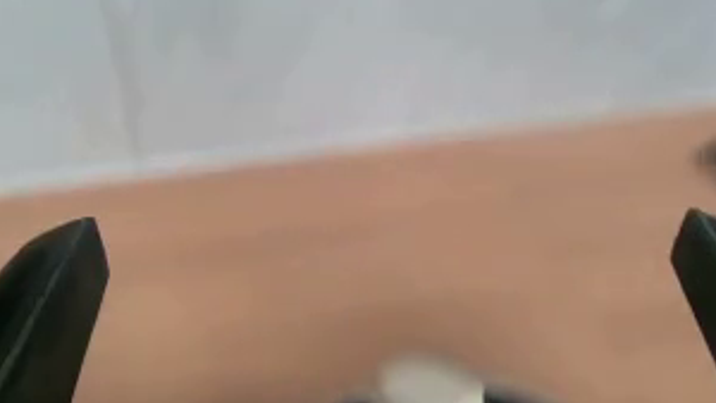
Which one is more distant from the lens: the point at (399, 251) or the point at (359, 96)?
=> the point at (359, 96)
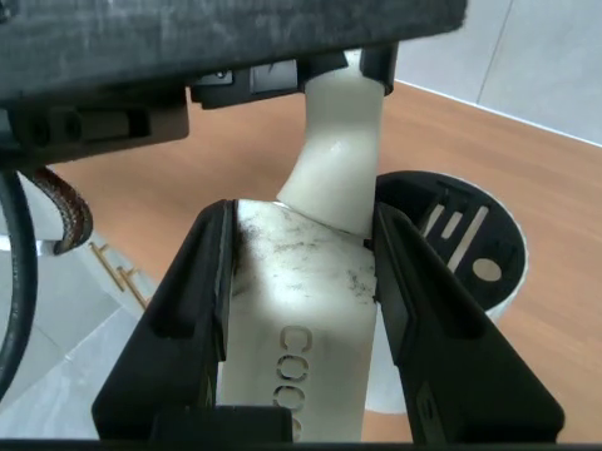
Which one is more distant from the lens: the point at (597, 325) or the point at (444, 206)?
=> the point at (597, 325)
